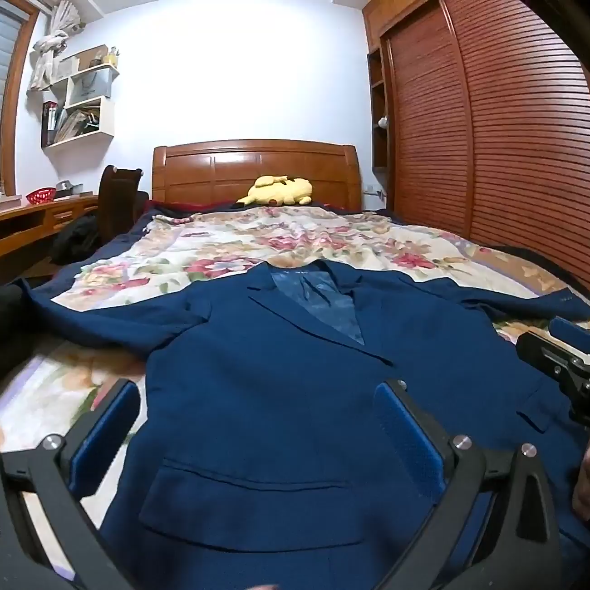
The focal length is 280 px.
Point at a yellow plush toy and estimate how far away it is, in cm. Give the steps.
Position in the image: (279, 191)
Edges: (248, 190), (313, 191)
Apparent size = √((313 − 248)² + (191 − 190)²) = 65 px
Actual size ≈ 40.1 cm
Distance = focal length × actual size ÷ apparent size = 280 × 40.1 ÷ 65 = 172.7 cm
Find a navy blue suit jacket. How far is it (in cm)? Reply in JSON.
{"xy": [284, 363], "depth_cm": 28.9}
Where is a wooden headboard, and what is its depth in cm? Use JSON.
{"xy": [257, 168], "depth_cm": 175.1}
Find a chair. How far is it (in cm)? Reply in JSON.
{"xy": [120, 200], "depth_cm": 124.4}
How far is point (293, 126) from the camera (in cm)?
174.1
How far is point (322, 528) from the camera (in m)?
0.116
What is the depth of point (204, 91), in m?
1.583
